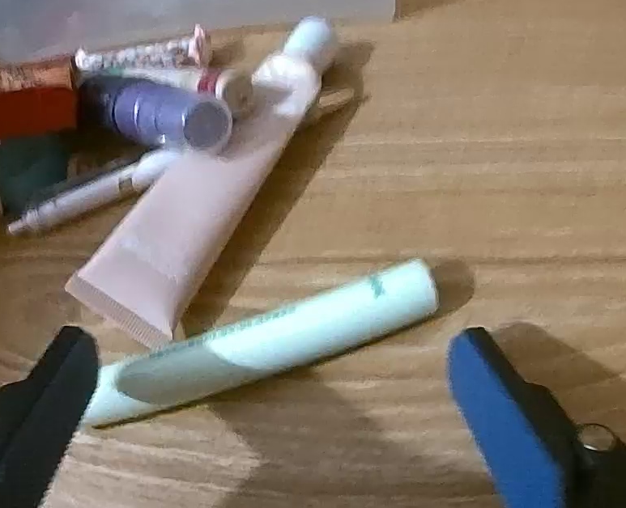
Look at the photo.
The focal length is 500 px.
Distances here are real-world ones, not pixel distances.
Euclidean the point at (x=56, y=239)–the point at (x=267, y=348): 0.10 meters
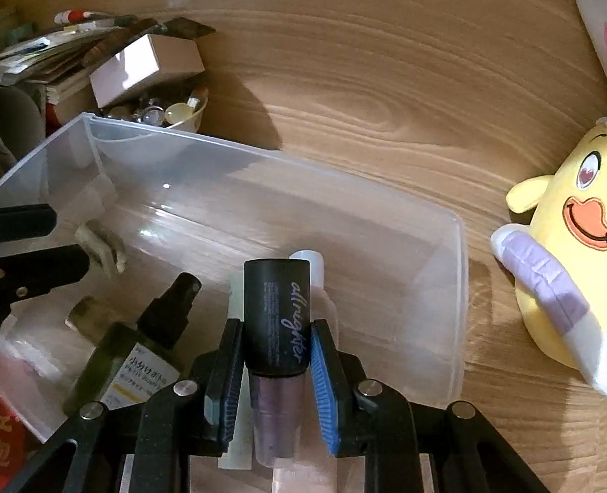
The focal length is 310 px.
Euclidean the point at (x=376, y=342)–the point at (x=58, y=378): 0.19 meters
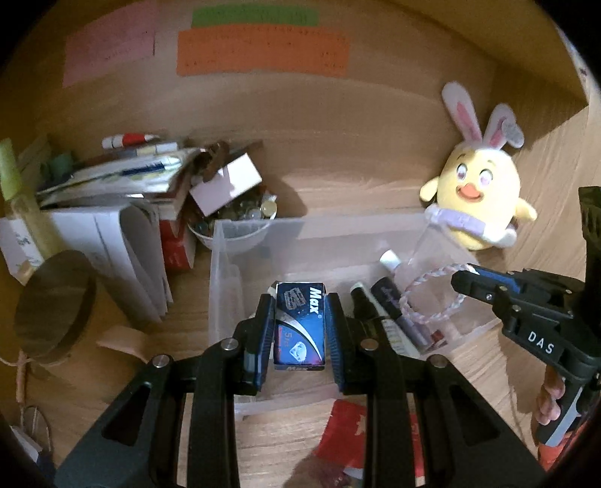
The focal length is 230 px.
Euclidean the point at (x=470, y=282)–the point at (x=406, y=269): 0.12 meters
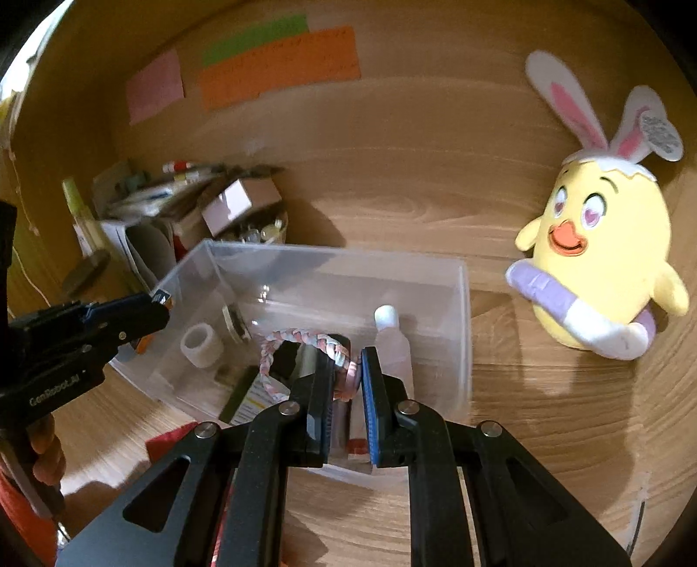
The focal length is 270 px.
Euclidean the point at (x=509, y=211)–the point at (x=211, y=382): 0.36 meters
